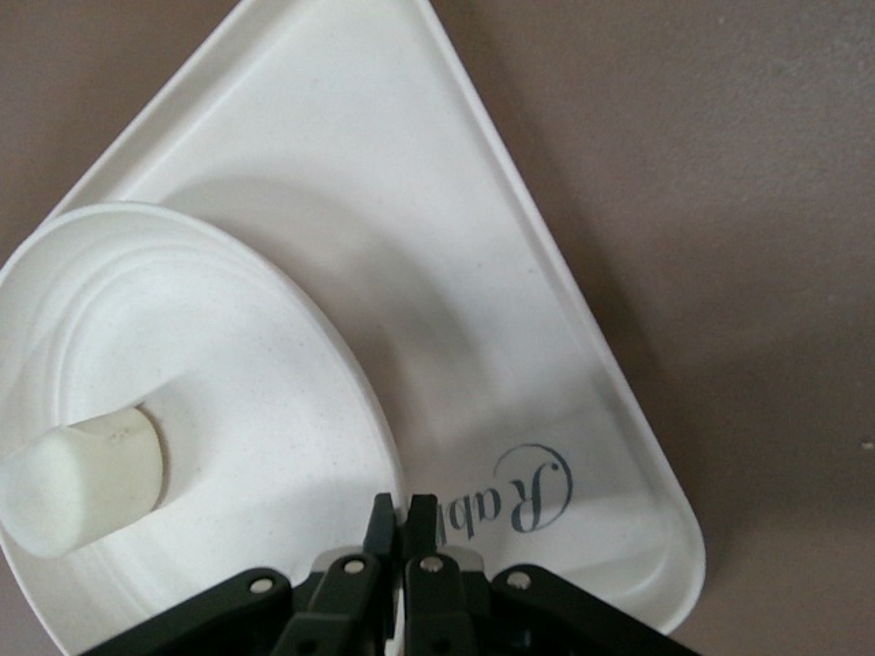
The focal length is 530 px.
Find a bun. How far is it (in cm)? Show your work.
Position in the image: (82, 472)
Endpoints: (54, 428), (106, 535)
Size in pixels = sqrt((106 - 54)**2 + (535 - 428)**2) = 119 px
True size ~ 4.0 cm
Depth = focal length * true size / size in pixels = 530 * 4.0 / 119 = 17.8 cm
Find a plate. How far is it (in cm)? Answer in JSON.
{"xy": [248, 371], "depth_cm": 17.2}
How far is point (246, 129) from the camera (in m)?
0.18
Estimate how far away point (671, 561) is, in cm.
15.2
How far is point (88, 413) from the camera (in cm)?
20.0
